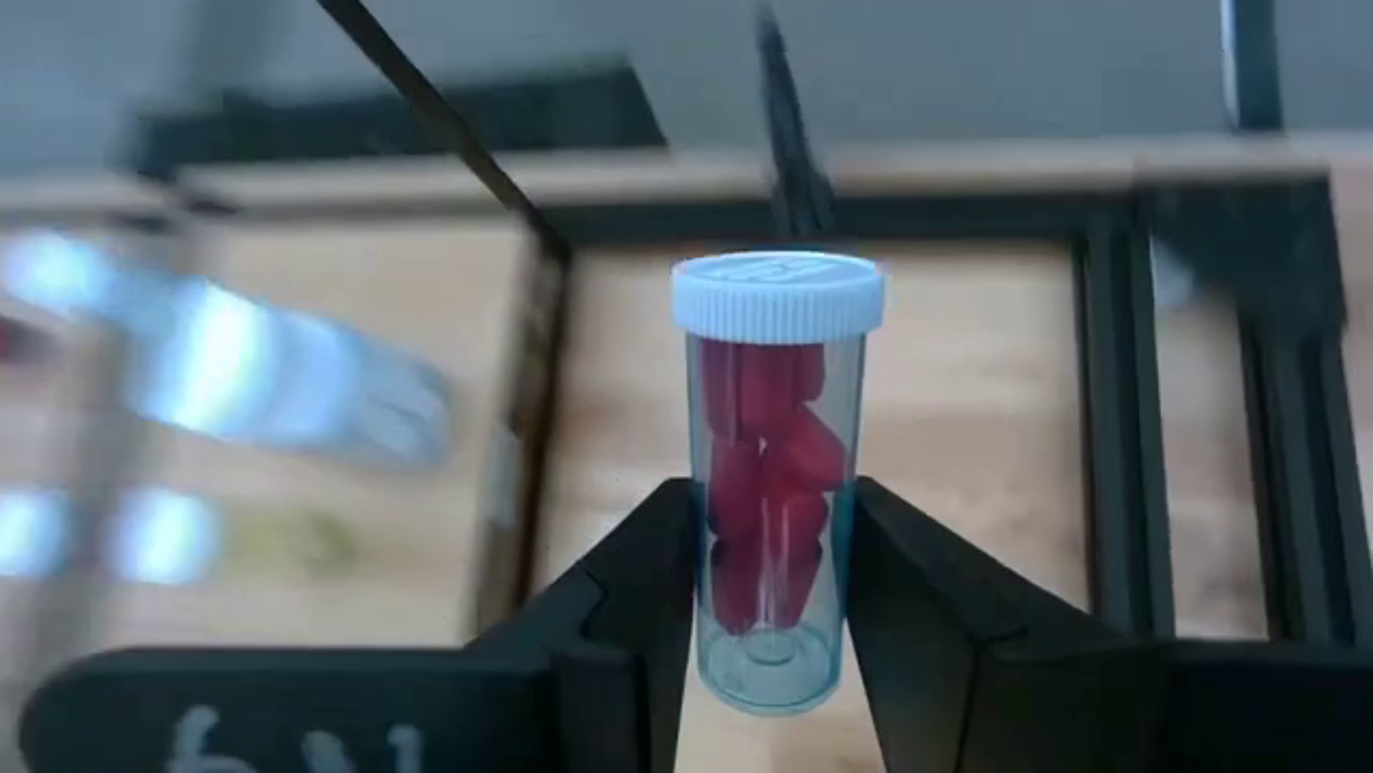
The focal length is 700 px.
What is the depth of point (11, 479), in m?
0.300
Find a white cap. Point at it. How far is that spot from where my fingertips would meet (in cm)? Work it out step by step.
Where the fingertips would meet: at (763, 510), depth ~ 10.9 cm
White cap: at (779, 297), depth ~ 7.4 cm
Forward = object depth - fingertip depth = 7.4 - 10.9 = -3.5 cm
Right of the fingertips ~ -0.2 cm
Down from the fingertips ~ -2.9 cm
Straight-line distance = sqrt(forward**2 + right**2 + down**2) = sqrt((-3.5)**2 + (-0.2)**2 + (-2.9)**2) = 4.5 cm
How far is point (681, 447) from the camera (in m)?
0.289
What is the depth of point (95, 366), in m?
0.306
